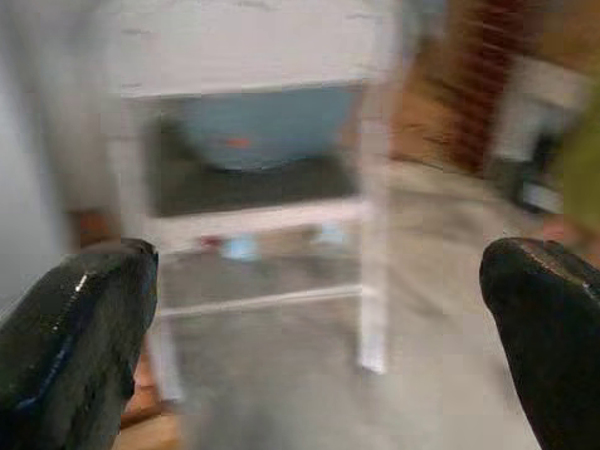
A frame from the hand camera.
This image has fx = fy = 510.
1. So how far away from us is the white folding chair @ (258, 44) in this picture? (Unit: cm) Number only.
67.1
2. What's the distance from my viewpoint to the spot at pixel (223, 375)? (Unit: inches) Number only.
39.6
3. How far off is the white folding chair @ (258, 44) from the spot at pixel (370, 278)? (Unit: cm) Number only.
47.0
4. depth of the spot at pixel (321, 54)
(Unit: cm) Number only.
71.2
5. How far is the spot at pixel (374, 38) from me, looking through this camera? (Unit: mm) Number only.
699
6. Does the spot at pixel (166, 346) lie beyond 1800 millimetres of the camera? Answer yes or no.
No.
